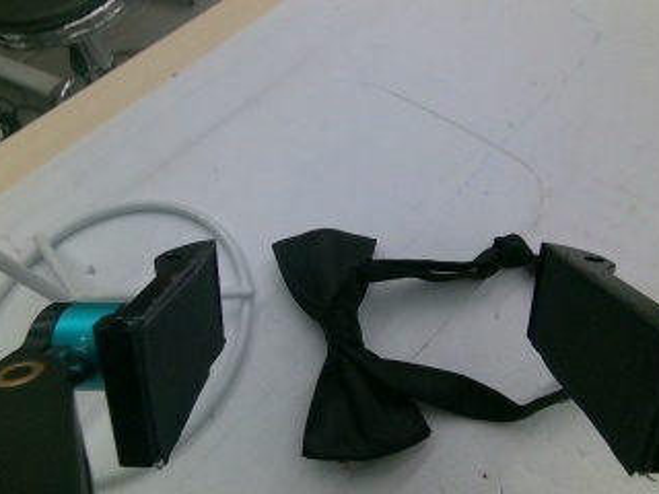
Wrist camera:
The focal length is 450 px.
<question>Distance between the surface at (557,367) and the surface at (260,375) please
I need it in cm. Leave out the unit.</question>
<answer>12.7</answer>
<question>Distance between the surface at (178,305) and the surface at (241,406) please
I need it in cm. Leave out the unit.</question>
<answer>11.8</answer>
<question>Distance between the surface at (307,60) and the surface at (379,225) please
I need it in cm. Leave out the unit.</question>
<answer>13.9</answer>
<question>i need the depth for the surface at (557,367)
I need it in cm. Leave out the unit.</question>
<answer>9.3</answer>
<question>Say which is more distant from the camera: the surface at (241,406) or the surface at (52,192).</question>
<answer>surface at (52,192)</answer>
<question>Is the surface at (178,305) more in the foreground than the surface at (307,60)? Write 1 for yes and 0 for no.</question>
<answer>1</answer>
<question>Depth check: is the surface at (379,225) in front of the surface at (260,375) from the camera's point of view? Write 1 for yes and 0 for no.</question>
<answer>0</answer>
